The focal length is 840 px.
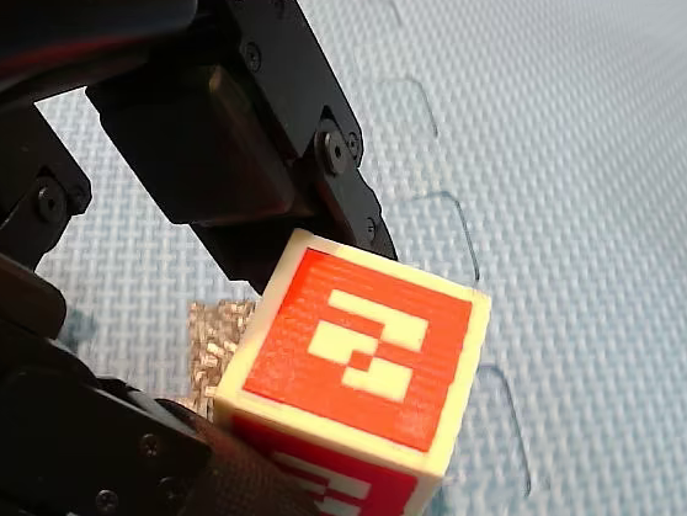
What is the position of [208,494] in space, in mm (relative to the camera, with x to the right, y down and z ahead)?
(-14, 25, 86)

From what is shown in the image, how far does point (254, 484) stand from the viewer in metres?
0.089

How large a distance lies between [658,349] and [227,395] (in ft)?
0.413

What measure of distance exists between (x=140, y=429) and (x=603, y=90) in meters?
0.239

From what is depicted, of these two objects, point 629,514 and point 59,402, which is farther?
point 629,514

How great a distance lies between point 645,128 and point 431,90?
7.7 cm

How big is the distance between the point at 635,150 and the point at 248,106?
0.177 m

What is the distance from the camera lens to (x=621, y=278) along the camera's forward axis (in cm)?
20.6

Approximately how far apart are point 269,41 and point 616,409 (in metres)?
0.113

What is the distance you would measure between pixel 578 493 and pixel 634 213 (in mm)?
100

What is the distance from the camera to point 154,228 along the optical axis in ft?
0.638

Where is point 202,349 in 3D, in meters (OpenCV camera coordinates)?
(-0.028, 0.018, 0.169)

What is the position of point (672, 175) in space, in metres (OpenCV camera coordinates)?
(0.106, -0.027, 0.245)

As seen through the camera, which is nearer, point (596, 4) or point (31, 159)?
point (31, 159)

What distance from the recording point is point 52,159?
0.130m

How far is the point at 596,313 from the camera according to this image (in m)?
0.195

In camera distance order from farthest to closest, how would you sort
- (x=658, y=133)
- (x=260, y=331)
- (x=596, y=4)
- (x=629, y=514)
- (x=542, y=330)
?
(x=596, y=4)
(x=658, y=133)
(x=542, y=330)
(x=629, y=514)
(x=260, y=331)

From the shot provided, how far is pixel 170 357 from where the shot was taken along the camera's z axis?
16.6cm

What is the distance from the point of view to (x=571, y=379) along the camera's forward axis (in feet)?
0.585

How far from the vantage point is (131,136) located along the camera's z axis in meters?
0.115

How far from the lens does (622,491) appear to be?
15.8 cm

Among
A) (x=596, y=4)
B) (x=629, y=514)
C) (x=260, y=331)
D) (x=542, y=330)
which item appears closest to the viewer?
(x=260, y=331)

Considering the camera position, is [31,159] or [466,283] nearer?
[31,159]
